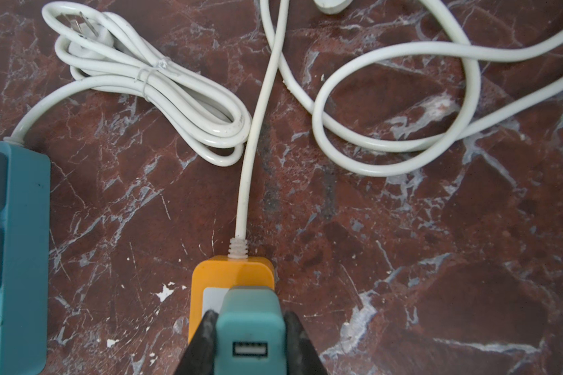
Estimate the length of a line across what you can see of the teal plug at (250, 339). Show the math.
True size ≈ 2.4 cm
Edge pixels: (216, 339), (285, 339)
Size in pixels = 285 - 216 = 69 px
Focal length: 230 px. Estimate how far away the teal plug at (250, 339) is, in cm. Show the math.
Distance = focal length · true size / size in pixels = 230 · 2.4 / 69 = 8.0 cm
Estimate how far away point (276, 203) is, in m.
0.170
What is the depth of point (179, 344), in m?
0.160
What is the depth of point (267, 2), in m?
0.196
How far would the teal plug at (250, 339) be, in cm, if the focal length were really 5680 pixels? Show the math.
Distance = focal length · true size / size in pixels = 5680 · 2.4 / 69 = 197.6 cm
